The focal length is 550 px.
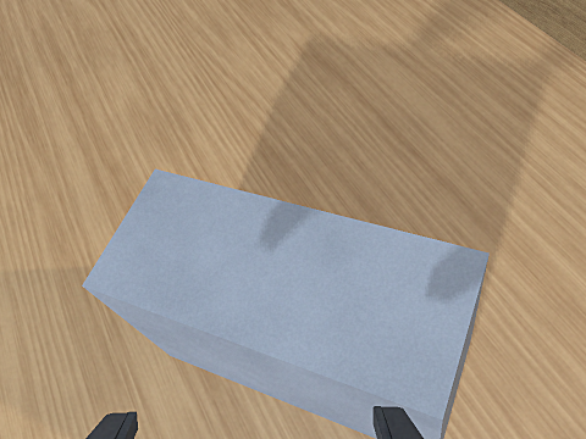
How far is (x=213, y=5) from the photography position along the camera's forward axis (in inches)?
17.15

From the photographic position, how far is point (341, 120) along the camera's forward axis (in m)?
0.347

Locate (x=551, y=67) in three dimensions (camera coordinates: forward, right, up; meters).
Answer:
(0.335, 0.157, 0.093)

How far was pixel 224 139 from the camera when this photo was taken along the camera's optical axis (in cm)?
35.8

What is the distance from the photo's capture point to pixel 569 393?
9.42 inches

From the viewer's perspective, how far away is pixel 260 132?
0.355 m

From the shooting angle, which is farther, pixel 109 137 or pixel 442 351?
pixel 109 137

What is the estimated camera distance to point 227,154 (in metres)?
0.351

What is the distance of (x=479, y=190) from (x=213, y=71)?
20.7 cm

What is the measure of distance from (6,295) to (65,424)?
95 millimetres

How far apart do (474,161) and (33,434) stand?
277mm

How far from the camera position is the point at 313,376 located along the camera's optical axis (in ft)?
0.599

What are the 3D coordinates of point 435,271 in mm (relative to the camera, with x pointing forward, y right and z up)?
(186, 48, -18)

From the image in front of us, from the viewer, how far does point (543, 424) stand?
0.771ft

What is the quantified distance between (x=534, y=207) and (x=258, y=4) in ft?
0.857
